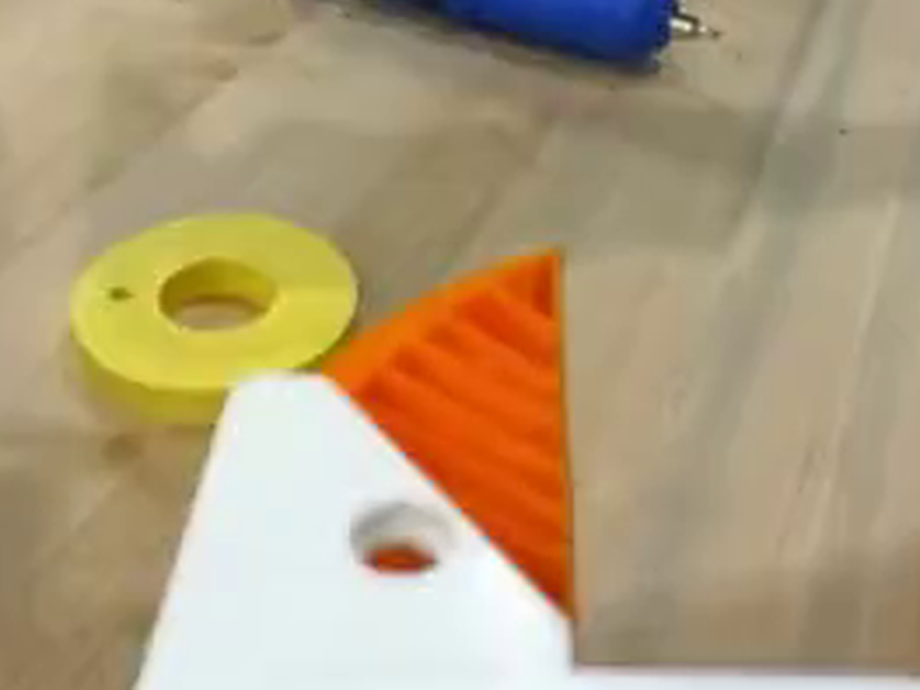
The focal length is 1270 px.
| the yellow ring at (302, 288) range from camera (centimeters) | 42 |
